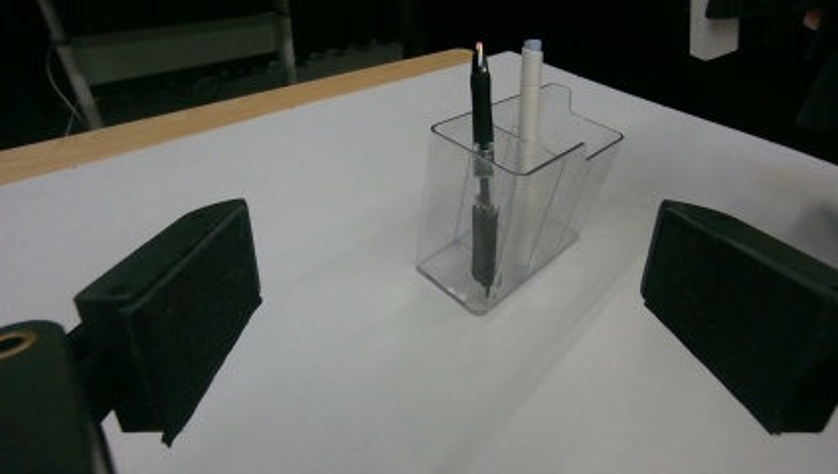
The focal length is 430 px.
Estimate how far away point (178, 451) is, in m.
0.19
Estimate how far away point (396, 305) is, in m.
0.27
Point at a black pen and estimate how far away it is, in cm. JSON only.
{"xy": [485, 212], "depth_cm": 22.3}
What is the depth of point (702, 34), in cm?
25.4
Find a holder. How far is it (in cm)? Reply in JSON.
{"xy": [546, 172], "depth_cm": 21.3}
